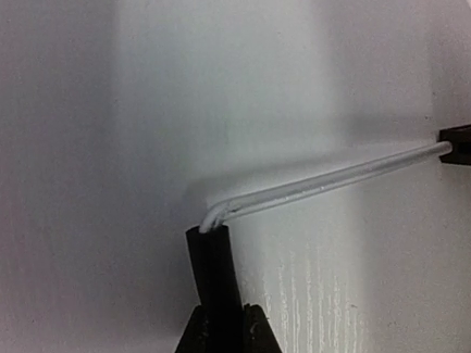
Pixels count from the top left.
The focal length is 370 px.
[INFO] thin white rod in view: yes
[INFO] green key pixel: not visible
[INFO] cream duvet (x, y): no cream duvet in view
